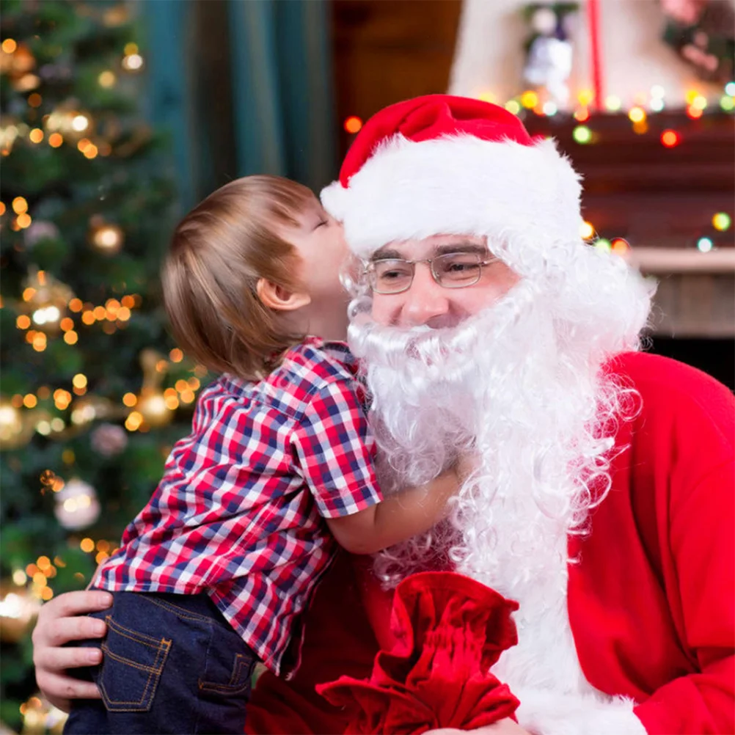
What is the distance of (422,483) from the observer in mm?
1407

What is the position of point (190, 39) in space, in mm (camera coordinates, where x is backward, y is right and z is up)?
(-3885, -794, 1468)

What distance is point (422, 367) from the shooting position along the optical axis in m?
1.33

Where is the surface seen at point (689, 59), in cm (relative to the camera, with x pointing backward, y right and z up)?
(-355, 132, 126)

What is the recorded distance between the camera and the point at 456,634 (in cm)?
105

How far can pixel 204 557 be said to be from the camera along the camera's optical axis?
4.60 feet

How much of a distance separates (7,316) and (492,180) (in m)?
1.88

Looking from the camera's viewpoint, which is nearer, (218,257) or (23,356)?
(218,257)

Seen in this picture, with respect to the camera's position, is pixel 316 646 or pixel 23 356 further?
pixel 23 356

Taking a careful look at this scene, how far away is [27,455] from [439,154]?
1.91m

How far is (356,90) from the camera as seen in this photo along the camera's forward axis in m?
4.74

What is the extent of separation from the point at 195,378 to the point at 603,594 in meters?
2.11

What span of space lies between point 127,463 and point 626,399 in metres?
2.02

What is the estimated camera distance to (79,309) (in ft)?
9.61

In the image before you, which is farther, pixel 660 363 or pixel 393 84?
pixel 393 84

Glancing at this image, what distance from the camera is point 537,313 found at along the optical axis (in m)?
1.33

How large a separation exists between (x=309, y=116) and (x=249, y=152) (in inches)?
21.1

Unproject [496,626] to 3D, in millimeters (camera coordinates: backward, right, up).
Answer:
(-1085, 162, -325)

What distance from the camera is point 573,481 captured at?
129cm

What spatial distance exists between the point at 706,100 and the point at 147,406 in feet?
8.18

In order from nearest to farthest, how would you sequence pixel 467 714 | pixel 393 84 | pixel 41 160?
pixel 467 714 → pixel 41 160 → pixel 393 84

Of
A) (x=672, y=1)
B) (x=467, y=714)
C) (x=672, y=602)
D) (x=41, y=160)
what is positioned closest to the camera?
(x=467, y=714)

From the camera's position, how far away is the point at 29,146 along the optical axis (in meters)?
2.78
